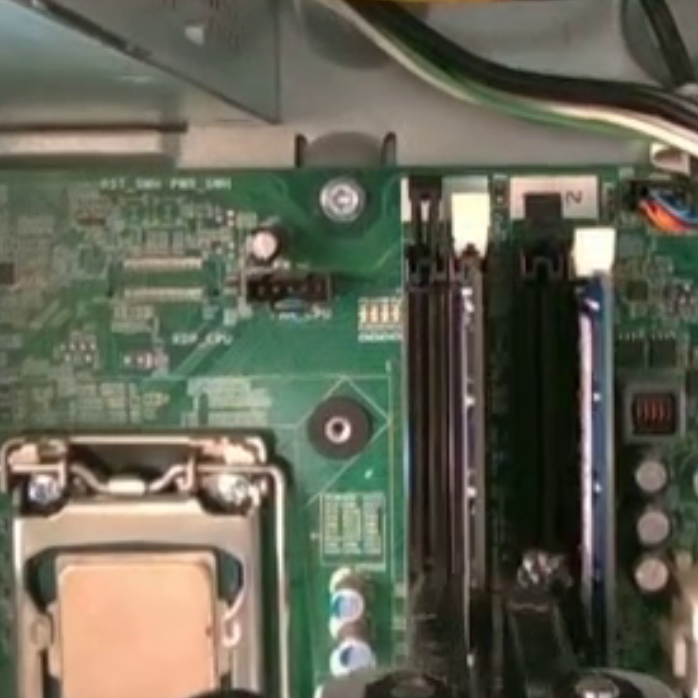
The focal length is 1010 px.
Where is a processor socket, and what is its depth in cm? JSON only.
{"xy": [138, 605], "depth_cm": 18.5}
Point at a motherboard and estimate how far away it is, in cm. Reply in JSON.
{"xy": [148, 310], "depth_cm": 19.0}
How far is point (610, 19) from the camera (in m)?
0.19
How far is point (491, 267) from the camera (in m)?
0.18
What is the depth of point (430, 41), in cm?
18.0
